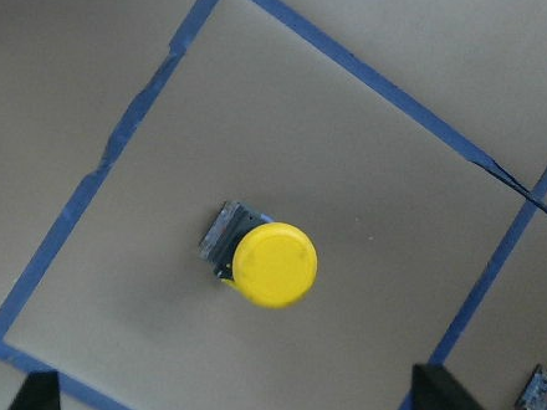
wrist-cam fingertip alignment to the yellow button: 2.7 centimetres right, then 0.9 centimetres up
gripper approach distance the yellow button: 10.1 centimetres
